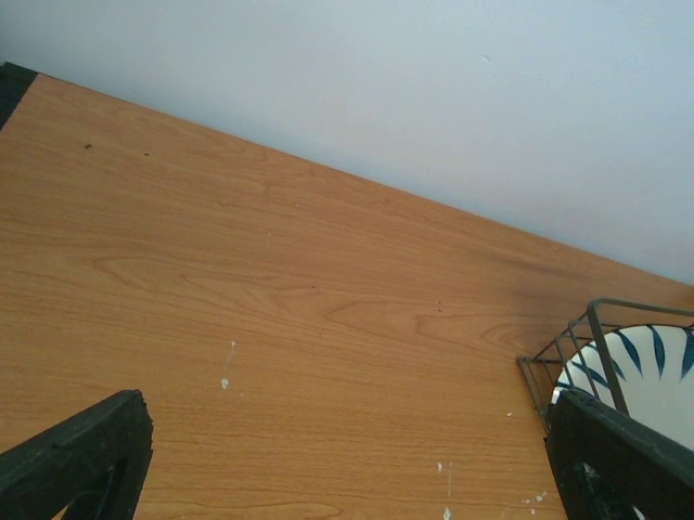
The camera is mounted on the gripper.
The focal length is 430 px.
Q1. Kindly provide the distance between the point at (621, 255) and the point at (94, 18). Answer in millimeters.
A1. 824mm

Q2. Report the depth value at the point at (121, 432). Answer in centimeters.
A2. 8.4cm

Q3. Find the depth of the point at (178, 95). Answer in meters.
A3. 0.459m

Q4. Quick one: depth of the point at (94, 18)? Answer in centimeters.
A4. 39.2cm

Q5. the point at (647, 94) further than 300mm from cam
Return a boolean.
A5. true

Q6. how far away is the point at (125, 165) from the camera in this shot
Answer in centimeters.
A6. 40.5cm

